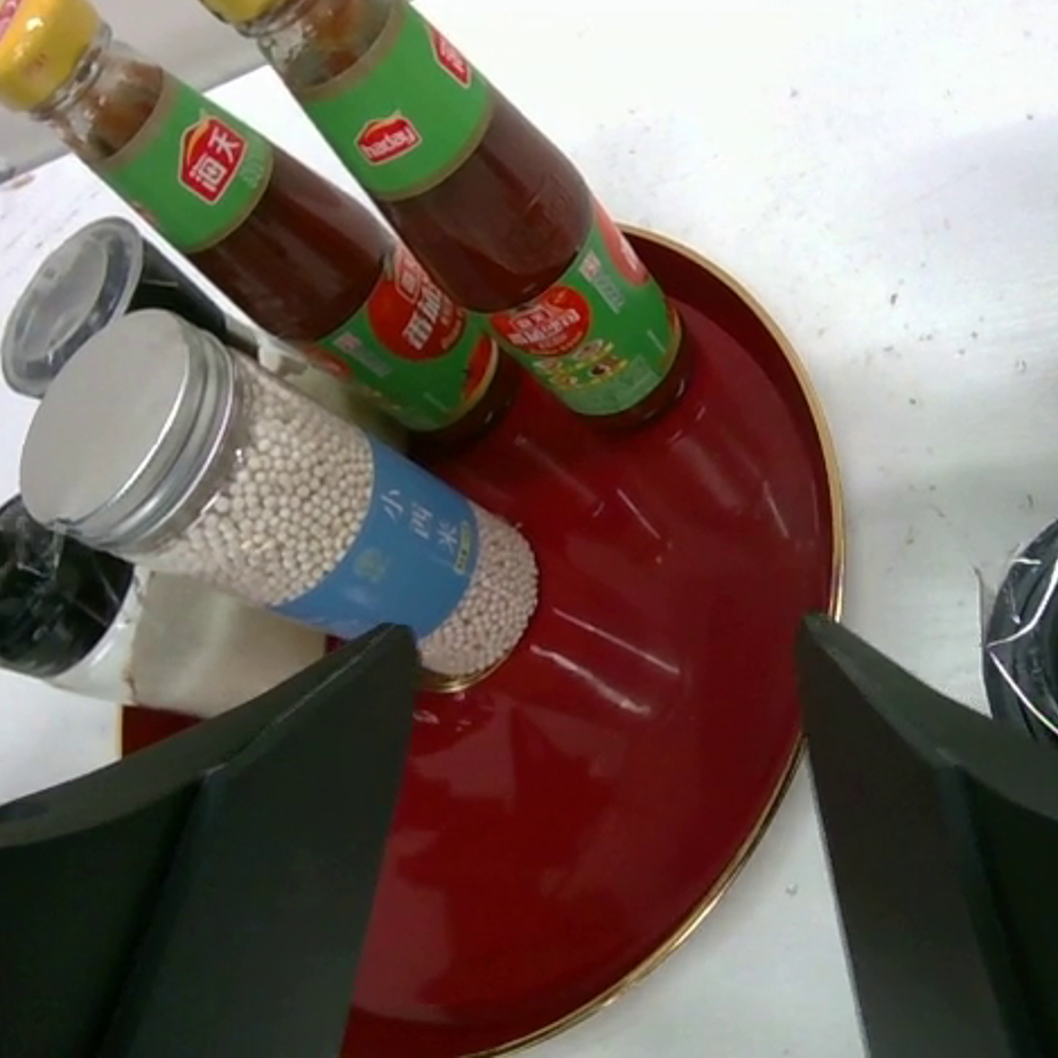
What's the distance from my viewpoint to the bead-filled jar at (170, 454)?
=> Approximately 19.3cm
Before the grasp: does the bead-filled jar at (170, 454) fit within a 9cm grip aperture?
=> Yep
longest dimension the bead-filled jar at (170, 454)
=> Approximately 15.5cm
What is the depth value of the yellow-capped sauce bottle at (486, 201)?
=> Approximately 22.5cm
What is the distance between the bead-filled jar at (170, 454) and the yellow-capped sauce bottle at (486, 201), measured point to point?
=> Approximately 9.8cm
